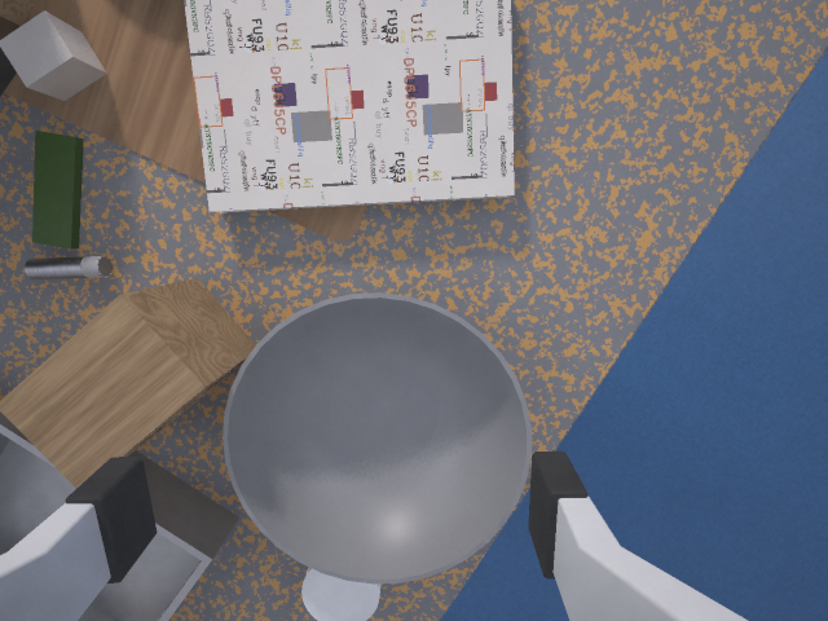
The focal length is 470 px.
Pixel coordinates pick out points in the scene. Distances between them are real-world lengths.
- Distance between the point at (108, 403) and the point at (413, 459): 19 cm
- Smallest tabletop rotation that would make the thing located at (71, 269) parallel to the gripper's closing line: 1°
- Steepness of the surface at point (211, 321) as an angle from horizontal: 90°
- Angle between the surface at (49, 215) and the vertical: 90°
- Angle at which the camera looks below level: 80°
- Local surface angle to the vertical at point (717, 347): 90°
